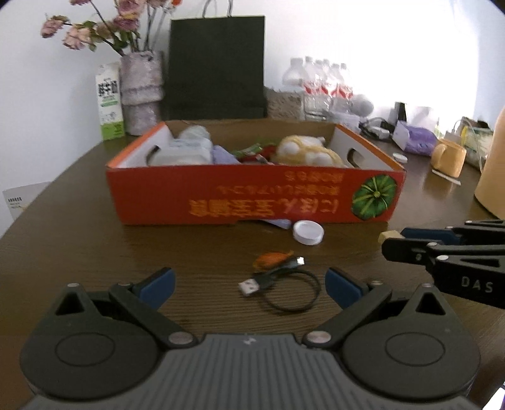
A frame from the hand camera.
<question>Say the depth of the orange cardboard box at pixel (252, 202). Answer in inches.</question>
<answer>9.3 inches</answer>
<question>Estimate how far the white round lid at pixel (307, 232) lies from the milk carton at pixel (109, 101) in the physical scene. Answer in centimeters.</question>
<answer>65.2 centimeters</answer>
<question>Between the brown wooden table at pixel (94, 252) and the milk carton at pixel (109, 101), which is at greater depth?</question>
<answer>the milk carton</answer>
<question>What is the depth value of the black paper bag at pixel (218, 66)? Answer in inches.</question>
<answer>20.7 inches</answer>
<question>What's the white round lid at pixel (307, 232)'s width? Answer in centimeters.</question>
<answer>3.3 centimeters</answer>
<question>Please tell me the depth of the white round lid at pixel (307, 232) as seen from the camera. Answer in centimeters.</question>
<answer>23.3 centimeters</answer>
